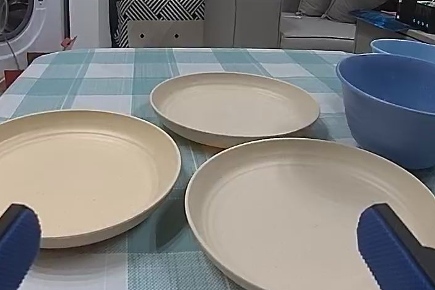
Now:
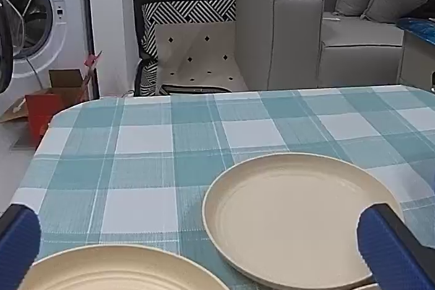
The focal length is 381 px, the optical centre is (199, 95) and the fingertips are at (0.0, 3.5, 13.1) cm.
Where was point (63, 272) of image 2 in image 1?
[30, 131]
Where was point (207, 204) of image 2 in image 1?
[155, 93]
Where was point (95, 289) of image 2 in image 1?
[56, 141]
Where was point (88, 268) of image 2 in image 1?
[53, 129]
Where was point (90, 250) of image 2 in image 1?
[53, 114]
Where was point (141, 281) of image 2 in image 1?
[95, 136]
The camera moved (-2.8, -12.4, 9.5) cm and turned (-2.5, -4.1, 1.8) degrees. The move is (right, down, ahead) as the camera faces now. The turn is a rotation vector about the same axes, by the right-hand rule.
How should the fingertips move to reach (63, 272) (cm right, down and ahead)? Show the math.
In image 1: (30, 131)
Lens distortion: too large to triangulate
Depth ≈ 27.8 cm
Right of the camera ≈ -11.4 cm
Down from the camera ≈ 14.7 cm
Offset = (right, down, depth) - fingertips = (-11.4, 14.7, 27.8) - (0.0, 3.5, 13.1) = (-11.4, 11.2, 14.7) cm
Is that point where the fingertips would close? no
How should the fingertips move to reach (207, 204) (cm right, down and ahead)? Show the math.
In image 1: (155, 93)
Lens distortion: small
Without the rotation = (155, 93) rotated by (2.5, 4.1, -1.8) degrees = (182, 77)
Shift in y = 77 - 204 = -127 px
Pixels from centre = 77 - 95 = -18 px
Depth = (focal length × move down - pixels from centre × move ahead) / shift = (381 × (-12.4) - (-18) × 9.5) / (-127) = (-4724.4 - (-171)) / (-127) = -4553.4 / (-127) = 35.9 cm
Right of the camera ≈ 0.7 cm
Down from the camera ≈ 10.5 cm
Offset = (right, down, depth) - fingertips = (0.7, 10.5, 35.9) - (0.0, 3.5, 13.1) = (0.7, 7.0, 22.8) cm
Is that point where the fingertips would close? no
